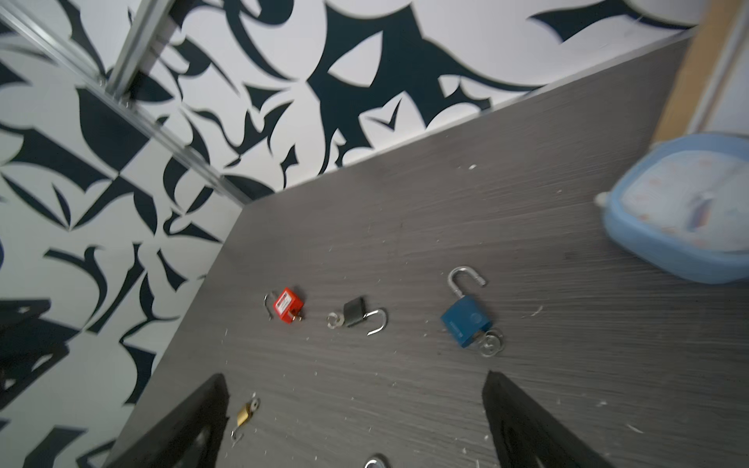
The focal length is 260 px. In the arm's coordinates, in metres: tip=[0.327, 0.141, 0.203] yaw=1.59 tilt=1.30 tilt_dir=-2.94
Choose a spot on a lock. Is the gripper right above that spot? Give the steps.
Lock: pixel (466, 320)
Where the gripper would land: (488, 453)
Gap right in the image ≈ 0.017 m (as if seen from straight overhead; perspective puts the point's pixel left of the landing spot)
Gap up in the image ≈ 0.096 m
Image right, in the arm's axes = (cos(yaw), sin(yaw)) = (cos(1.59), sin(1.59)) = (-0.019, 1.000)
Image up, in the arm's axes = (-sin(yaw), cos(yaw)) = (-1.000, -0.019)
Move = gap right × image right + gap up × image up = 0.017 × (-0.019, 1.000) + 0.096 × (-1.000, -0.019) = (-0.096, 0.015) m
Goal = tip + move = (0.327, 0.141) + (-0.096, 0.015) = (0.231, 0.156) m
Distance to move = √((-0.096)² + 0.015²) = 0.097 m
Lined up (within 0.02 m)? 0.097 ≥ 0.02, so no
